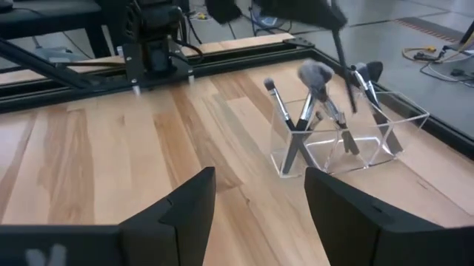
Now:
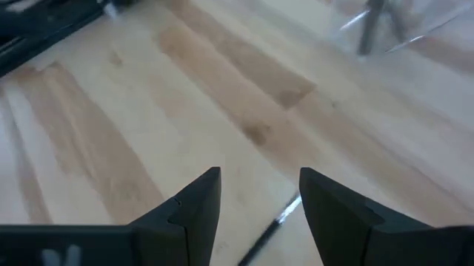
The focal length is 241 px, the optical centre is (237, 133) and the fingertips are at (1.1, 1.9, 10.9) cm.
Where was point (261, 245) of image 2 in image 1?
out of view
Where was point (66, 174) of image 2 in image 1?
[38, 183]
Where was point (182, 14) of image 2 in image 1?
[181, 107]
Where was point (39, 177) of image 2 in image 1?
[18, 179]
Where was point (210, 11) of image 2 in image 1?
[200, 112]
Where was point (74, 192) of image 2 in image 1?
[34, 199]
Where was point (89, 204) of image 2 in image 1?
[39, 212]
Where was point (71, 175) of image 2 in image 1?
[40, 186]
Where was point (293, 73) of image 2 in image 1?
[232, 170]
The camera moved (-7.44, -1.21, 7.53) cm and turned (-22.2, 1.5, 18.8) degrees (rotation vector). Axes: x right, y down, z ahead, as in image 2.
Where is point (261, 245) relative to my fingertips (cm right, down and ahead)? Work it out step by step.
In image 1: out of view, so can't triangulate
Depth ≈ 17.3 cm
Right of the camera = (x − centre x) × depth ÷ focal length = (261 − 237) × 17.3 ÷ 241 = 1.7 cm
Down from the camera = (y − centre y) × depth ÷ focal length = (245 − 133) × 17.3 ÷ 241 = 8.0 cm
From the fingertips = (right, down, depth) − fingertips = (1.7, 8.0, 17.3) − (1.1, 1.9, 10.9) = (0.6, 6.1, 6.4) cm
Between the fingers? no
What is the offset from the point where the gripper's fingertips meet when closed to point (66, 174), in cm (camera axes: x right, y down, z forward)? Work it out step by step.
In image 1: (38, 183)
Lens distortion: small, but the shift is too small to rely on once the turn is undone
Depth ≈ 22.6 cm
Right of the camera ≈ -16.3 cm
Down from the camera ≈ 3.8 cm
From the fingertips = (right, down, depth) − fingertips = (-16.3, 3.8, 22.6) − (1.1, 1.9, 10.9) = (-17.4, 1.9, 11.7) cm
Between the fingers? no
